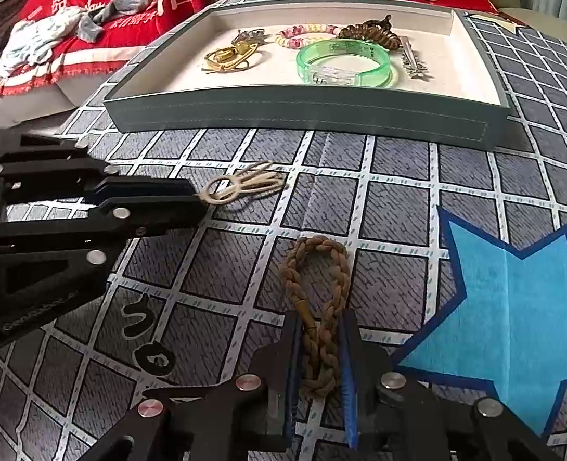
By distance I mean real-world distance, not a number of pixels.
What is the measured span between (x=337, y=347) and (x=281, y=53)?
0.258 meters

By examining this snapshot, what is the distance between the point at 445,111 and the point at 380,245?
0.290ft

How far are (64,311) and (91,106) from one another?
0.299 meters

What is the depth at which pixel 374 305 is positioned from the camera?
5.09 inches

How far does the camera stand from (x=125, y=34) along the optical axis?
35.13 inches

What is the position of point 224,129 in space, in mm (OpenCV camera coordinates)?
(-42, -71, 215)

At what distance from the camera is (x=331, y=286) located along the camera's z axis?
0.137m

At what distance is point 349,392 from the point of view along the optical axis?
0.245 ft

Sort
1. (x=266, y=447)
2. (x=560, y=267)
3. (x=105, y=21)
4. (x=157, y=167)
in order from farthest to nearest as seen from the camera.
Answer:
(x=105, y=21)
(x=157, y=167)
(x=560, y=267)
(x=266, y=447)

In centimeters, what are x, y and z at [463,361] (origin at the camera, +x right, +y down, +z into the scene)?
(7.2, 5.4, 10.8)

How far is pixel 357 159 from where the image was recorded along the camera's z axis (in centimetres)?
17.8

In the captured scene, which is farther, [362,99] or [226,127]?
[226,127]

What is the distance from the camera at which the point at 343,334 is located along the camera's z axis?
10.0 centimetres

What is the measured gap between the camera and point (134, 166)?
0.690 ft

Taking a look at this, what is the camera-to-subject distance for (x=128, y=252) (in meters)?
0.167

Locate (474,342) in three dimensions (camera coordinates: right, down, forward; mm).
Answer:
(79, 47, 111)

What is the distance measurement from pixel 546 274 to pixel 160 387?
7.54 inches

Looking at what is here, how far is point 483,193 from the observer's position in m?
0.151

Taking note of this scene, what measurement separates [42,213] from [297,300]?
0.739ft

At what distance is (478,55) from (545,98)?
8.5 cm

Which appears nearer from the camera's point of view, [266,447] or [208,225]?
[266,447]

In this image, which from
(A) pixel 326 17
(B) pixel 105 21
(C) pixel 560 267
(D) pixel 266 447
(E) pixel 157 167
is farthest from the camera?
(B) pixel 105 21

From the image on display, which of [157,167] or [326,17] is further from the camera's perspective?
[326,17]
